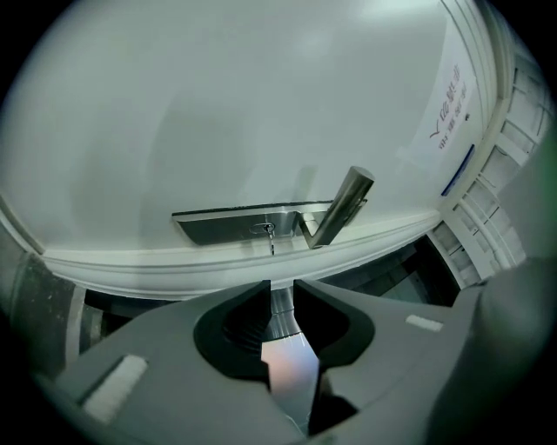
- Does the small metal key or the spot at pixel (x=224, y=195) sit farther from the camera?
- The small metal key
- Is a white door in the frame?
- Yes
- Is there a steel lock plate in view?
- Yes
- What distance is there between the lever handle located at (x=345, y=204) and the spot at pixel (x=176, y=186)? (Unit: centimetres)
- 18.4 centimetres
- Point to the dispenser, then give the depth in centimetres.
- I can't spot any dispenser.
